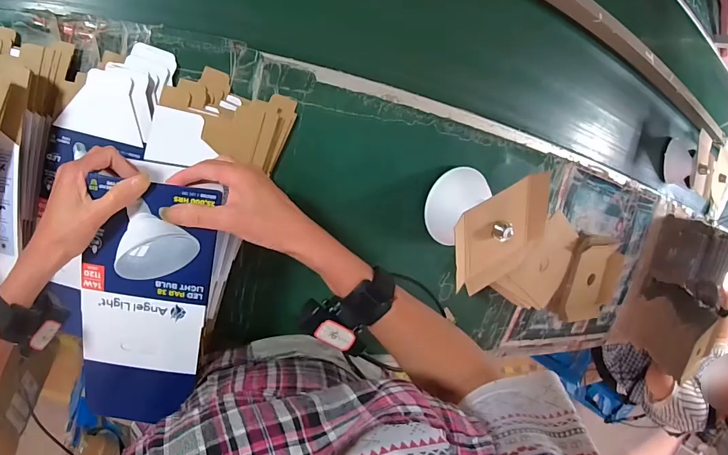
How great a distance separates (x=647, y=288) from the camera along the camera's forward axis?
0.972 m

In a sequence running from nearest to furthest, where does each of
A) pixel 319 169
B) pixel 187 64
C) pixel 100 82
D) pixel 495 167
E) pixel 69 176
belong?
pixel 69 176
pixel 100 82
pixel 187 64
pixel 319 169
pixel 495 167

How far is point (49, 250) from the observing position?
27.5cm

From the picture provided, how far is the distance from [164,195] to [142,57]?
0.189m

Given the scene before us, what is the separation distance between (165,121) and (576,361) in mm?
1600

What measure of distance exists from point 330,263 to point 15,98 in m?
0.344

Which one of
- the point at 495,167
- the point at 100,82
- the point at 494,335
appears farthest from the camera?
the point at 494,335

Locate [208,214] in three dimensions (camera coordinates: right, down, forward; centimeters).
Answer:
(-12.9, -0.9, 33.0)

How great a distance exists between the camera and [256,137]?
44.9cm

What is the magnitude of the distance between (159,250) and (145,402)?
191mm

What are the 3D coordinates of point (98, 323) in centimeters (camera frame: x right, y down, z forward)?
(-24.5, 9.9, 33.3)

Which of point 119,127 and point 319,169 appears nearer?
point 119,127

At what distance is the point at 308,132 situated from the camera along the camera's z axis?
505 mm

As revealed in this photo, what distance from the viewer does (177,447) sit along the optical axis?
0.221 meters

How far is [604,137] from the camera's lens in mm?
737

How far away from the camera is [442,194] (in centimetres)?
57.9

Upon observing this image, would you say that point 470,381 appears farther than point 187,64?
No

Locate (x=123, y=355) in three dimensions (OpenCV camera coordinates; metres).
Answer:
(-0.230, 0.135, 0.353)

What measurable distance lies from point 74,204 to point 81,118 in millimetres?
150

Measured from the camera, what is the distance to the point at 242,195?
0.347 m

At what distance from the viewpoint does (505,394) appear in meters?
0.321

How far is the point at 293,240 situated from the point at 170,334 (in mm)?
156
